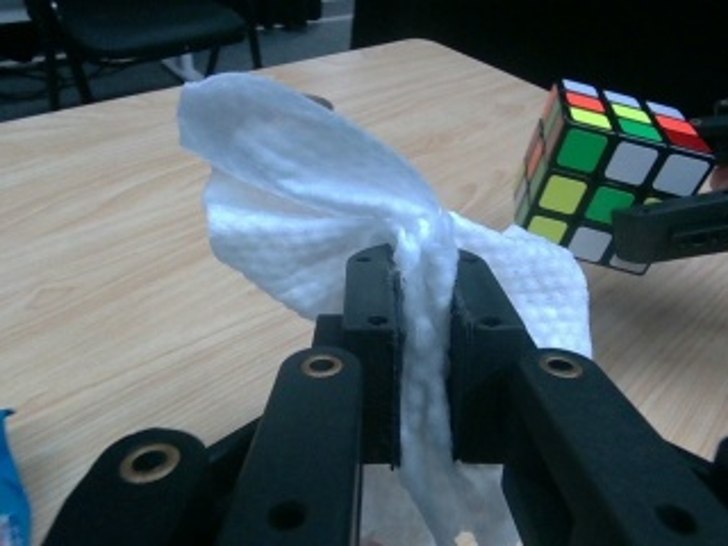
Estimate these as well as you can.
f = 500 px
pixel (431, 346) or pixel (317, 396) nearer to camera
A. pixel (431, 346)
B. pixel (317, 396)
B. pixel (317, 396)
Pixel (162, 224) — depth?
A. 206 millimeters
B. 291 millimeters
B. 291 millimeters
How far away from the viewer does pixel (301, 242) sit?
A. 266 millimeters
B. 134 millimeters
B. 134 millimeters
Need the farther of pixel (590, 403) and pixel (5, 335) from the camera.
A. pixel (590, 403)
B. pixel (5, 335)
B. pixel (5, 335)
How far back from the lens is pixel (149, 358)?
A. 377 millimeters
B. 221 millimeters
B. 221 millimeters
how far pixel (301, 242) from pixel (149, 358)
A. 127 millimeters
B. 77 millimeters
A. 127 millimeters
